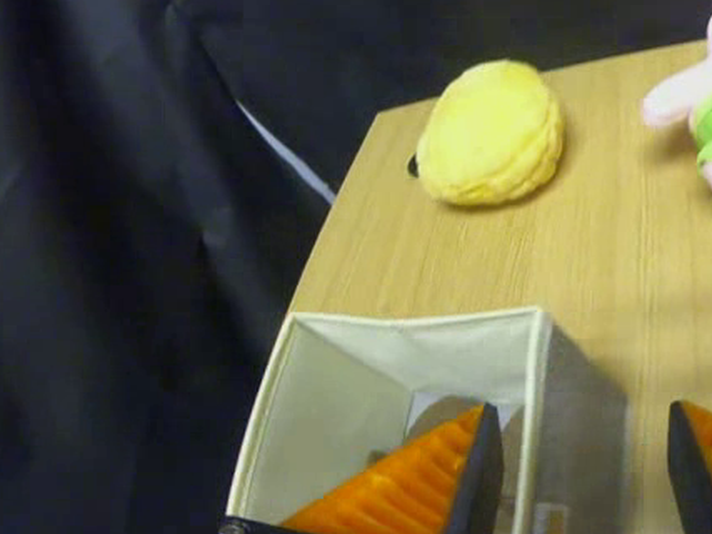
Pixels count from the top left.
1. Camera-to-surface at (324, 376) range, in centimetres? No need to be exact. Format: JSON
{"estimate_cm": 39}
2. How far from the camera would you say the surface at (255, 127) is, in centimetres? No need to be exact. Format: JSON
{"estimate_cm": 105}
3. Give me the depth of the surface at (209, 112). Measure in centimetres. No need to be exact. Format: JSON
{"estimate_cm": 94}
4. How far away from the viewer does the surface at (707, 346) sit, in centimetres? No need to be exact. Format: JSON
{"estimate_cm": 34}
